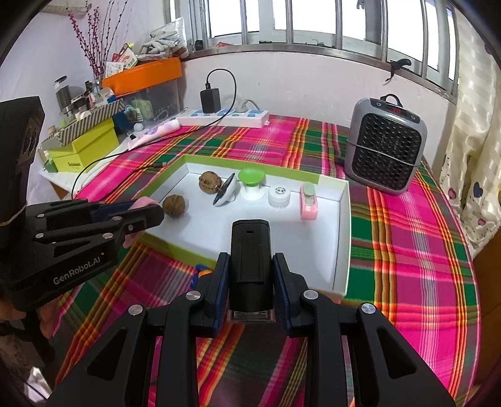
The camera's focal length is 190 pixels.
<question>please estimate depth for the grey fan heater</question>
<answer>19.4 centimeters.</answer>
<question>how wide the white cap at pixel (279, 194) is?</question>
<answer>2.5 centimeters.</answer>
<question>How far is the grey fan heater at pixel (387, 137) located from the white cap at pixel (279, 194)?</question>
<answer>16.9 centimeters.</answer>
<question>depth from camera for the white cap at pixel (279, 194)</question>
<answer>22.4 centimeters.</answer>
